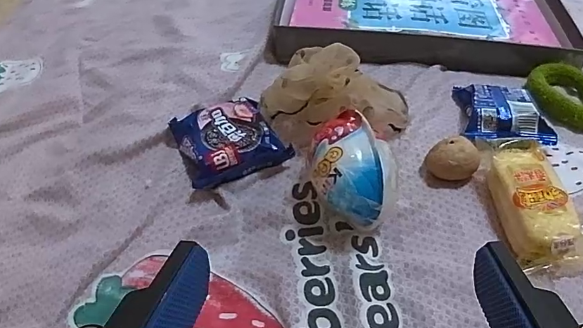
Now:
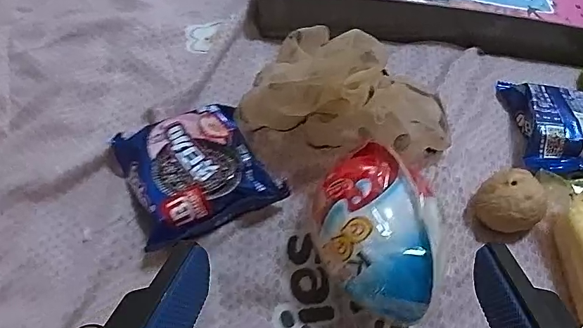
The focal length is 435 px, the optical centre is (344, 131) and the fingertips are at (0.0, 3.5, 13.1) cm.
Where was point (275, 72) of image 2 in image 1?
[285, 75]
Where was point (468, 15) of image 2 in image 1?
[435, 40]
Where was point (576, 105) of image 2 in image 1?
[511, 97]
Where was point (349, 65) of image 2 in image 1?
[334, 64]
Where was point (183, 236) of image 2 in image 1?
[220, 178]
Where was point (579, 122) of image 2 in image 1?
[510, 106]
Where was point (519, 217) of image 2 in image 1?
[455, 165]
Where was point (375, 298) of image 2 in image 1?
[345, 198]
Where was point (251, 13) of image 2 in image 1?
[269, 44]
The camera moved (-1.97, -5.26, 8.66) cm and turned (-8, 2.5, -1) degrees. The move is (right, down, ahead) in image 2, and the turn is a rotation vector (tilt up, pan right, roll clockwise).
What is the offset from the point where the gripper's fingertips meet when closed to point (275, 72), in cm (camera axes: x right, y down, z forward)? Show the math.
Same point in image 1: (285, 75)
Lens distortion: small
Corrected for the turn = (285, 75) rotated by (8, -2.5, 1) degrees = (265, 10)
Parallax in y = 10 - 72 = -62 px
Pixels from centre = 10 - 131 = -121 px
Depth = (focal length * move down - pixels from centre * move ahead) / parallax = (435 * (-5.26) - (-121) * 8.66) / (-62) = (-2288.1 - (-1047.86)) / (-62) = -1240.24 / (-62) = 20.0 cm
Right of the camera = (x - centre x) * depth / focal length = (275 - 344) * 20.0 / 435 = -3.2 cm
Down from the camera = (y - centre y) * depth / focal length = (72 - 131) * 20.0 / 435 = -2.7 cm
From the fingertips = (right, down, depth) - fingertips = (-3.2, -2.7, 20.0) - (0.0, 3.5, 13.1) = (-3.2, -6.2, 6.9) cm
Between the fingers? no
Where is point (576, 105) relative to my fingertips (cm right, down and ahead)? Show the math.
Same point in image 1: (511, 97)
Lens distortion: too large to triangulate
Estimated depth ~ 22.7 cm
Right of the camera ~ 13.5 cm
Down from the camera ~ -1.5 cm
From the fingertips = (right, down, depth) - fingertips = (13.5, -1.5, 22.7) - (0.0, 3.5, 13.1) = (13.5, -5.0, 9.6) cm
Between the fingers? no
